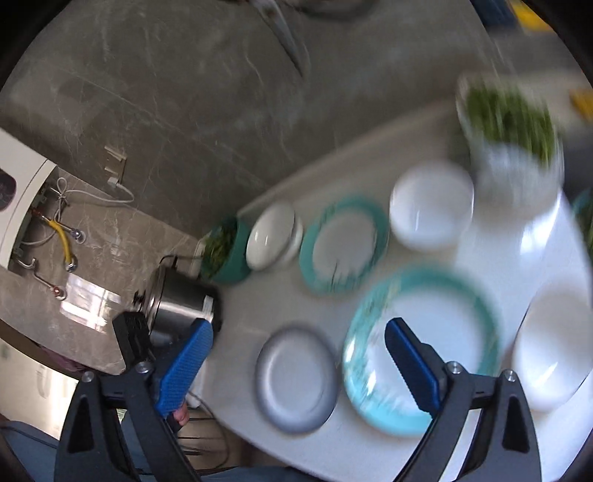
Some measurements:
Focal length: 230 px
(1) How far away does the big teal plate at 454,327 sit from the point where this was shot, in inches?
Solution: 7.8
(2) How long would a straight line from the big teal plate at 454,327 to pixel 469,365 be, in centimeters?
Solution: 4.8
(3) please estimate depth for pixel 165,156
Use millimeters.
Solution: 465
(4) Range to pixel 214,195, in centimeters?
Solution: 60.6
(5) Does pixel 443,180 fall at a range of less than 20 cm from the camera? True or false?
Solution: false
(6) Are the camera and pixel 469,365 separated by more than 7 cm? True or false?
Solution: true
